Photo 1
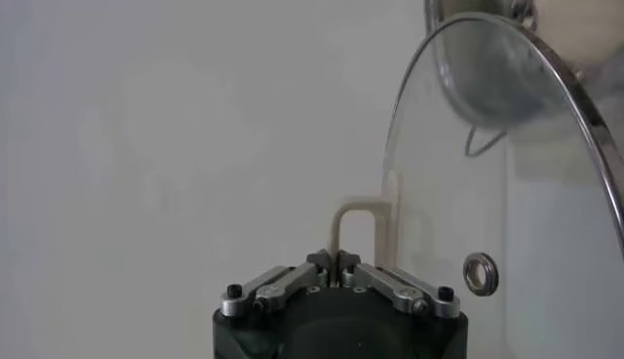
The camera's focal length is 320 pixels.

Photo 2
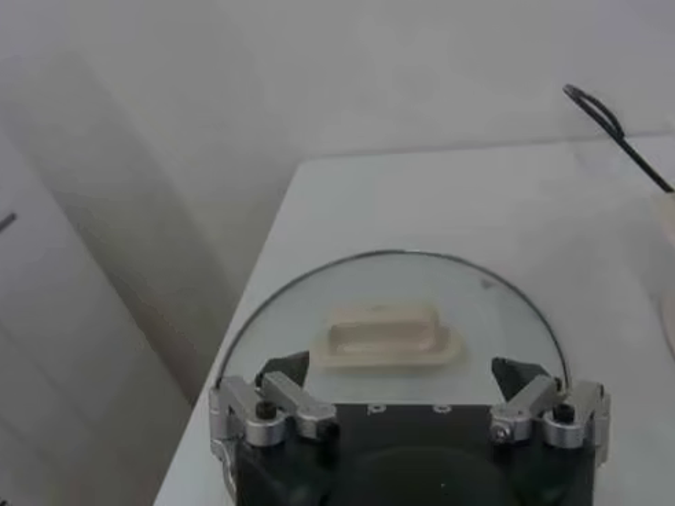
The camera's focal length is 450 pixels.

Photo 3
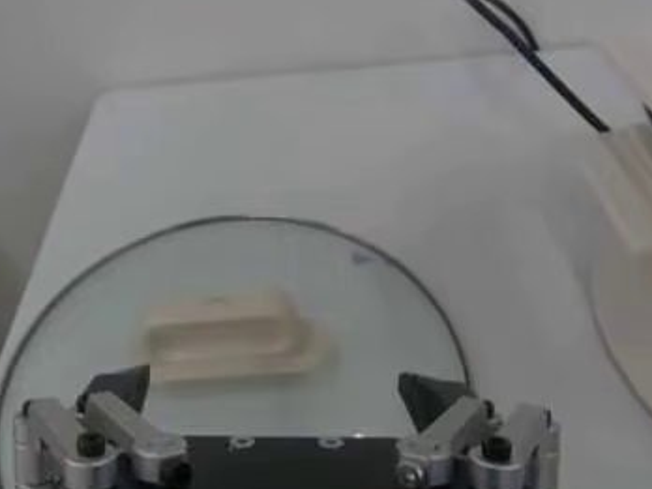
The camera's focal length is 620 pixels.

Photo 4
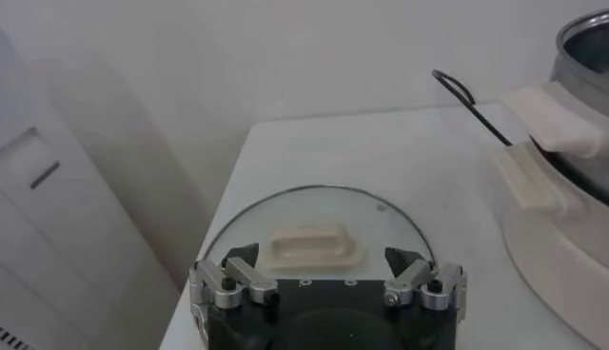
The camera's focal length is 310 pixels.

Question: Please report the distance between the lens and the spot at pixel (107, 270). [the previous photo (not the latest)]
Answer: That's 0.42 m.

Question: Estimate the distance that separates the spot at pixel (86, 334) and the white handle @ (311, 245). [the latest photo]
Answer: Close to 0.47 m.

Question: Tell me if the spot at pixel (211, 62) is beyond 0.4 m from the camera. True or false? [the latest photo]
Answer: true

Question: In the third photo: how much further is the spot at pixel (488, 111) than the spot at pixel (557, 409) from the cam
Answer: Roughly 0.21 m.

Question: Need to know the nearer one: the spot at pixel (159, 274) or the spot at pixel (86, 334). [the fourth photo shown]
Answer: The spot at pixel (86, 334) is nearer.

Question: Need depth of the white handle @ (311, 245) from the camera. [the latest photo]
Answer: Looks like 0.32 m.

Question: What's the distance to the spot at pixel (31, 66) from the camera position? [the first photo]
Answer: 0.55 m or so.

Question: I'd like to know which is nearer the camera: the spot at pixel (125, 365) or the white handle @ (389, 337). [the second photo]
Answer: It's the white handle @ (389, 337).

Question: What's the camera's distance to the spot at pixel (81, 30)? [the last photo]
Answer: Estimated at 0.55 m.

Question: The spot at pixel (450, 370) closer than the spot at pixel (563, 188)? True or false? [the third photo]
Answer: true

